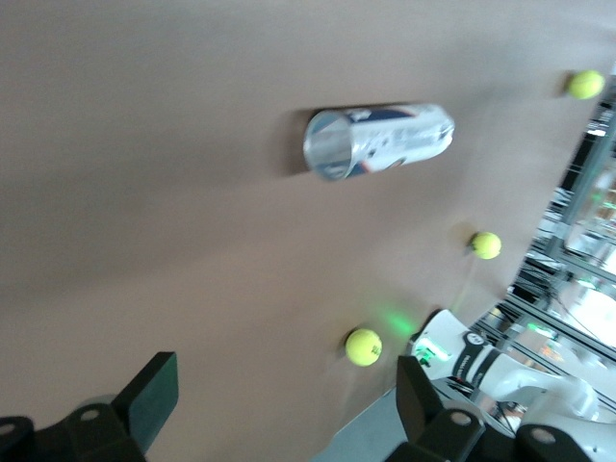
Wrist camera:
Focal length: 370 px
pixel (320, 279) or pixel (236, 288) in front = Pixel (236, 288).
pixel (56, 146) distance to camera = 10.5 in.
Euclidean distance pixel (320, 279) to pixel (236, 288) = 6.1 in.
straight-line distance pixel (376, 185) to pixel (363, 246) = 4.2 in.
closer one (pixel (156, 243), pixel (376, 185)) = Pixel (156, 243).
